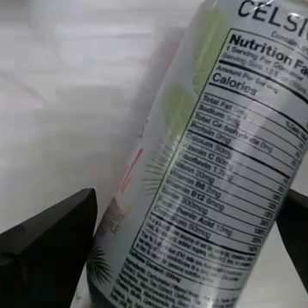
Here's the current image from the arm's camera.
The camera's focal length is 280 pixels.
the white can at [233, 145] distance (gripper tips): 4.4 cm.
